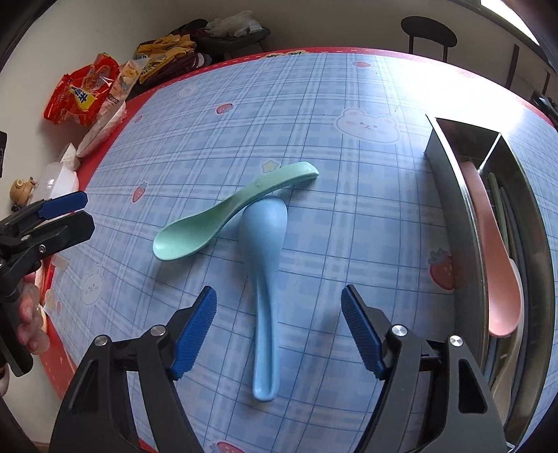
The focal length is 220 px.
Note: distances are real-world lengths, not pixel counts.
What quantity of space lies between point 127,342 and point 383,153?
0.218m

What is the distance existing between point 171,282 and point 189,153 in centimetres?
15.1

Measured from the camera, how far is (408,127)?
169 millimetres

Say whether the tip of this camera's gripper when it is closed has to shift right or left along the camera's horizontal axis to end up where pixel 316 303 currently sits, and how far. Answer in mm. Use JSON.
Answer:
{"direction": "right", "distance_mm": 24}

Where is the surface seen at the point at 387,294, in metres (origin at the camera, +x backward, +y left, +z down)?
(-0.120, -0.070, 0.040)

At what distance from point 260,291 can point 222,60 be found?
0.999m

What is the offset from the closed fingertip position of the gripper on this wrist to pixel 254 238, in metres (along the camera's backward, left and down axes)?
(-0.011, 0.017, -0.032)

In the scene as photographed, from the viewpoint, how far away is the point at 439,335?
0.098m

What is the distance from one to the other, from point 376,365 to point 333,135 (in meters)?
0.188

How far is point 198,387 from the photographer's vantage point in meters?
0.121

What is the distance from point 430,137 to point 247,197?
161 millimetres

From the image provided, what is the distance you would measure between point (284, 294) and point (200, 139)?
207mm

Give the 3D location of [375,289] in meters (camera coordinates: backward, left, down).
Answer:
(-0.124, -0.063, 0.037)

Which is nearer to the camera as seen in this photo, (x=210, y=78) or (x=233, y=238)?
(x=233, y=238)

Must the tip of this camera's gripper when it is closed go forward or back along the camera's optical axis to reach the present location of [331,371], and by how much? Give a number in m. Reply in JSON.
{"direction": "back", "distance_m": 0.020}

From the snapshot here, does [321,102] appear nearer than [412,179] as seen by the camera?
No

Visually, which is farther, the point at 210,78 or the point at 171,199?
the point at 210,78

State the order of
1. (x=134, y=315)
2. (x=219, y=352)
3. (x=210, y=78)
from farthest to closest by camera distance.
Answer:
(x=210, y=78), (x=134, y=315), (x=219, y=352)

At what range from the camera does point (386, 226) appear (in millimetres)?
139

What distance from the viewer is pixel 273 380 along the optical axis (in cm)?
10.5

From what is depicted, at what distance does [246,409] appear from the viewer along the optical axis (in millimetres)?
108

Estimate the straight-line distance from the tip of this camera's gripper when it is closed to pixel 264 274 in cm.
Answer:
1.5

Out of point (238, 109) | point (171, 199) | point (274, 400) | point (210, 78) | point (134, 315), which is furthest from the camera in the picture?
point (210, 78)

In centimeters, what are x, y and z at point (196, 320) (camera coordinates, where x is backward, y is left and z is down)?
(-8.3, 3.5, 3.9)

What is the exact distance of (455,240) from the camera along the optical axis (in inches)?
4.29

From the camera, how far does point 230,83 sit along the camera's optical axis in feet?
0.953

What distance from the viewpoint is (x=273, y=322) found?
127mm
